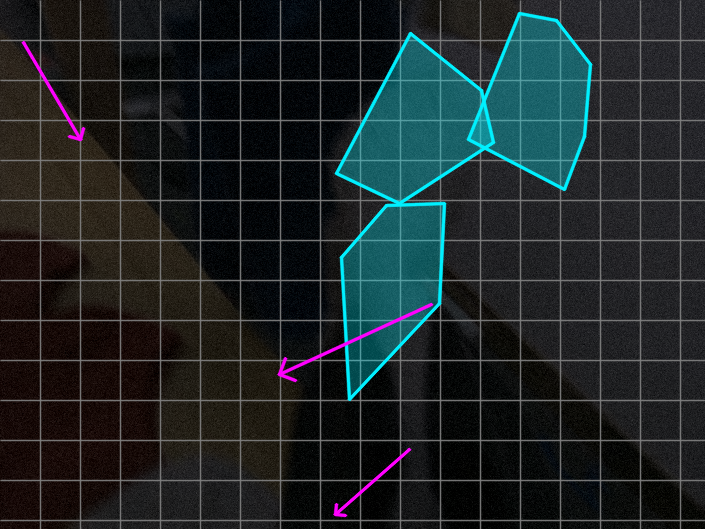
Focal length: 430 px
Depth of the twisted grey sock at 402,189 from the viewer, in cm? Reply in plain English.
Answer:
The twisted grey sock at 402,189 lies at roughly 7.4 cm from the camera.
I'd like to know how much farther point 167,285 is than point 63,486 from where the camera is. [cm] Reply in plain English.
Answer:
Depth-wise, point 167,285 exceeds point 63,486 by 8.1 cm.
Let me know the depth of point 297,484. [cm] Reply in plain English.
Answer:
The camera sees point 297,484 at a depth of 5.5 cm.
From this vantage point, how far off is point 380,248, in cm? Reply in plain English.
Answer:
In this image, the depth of point 380,248 is roughly 7.1 cm.
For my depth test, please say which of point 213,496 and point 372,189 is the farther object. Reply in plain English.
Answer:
Of point 213,496 and point 372,189, the one with the larger depth is point 213,496.
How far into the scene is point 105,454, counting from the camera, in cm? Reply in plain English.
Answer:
By my estimate, point 105,454 is 19.1 cm from the camera.
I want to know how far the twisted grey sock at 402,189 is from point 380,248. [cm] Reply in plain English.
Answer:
The segment joining the twisted grey sock at 402,189 and point 380,248 has a length of 1.1 cm.
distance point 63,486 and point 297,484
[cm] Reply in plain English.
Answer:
The Euclidean distance from point 63,486 to point 297,484 measures 18.2 cm.
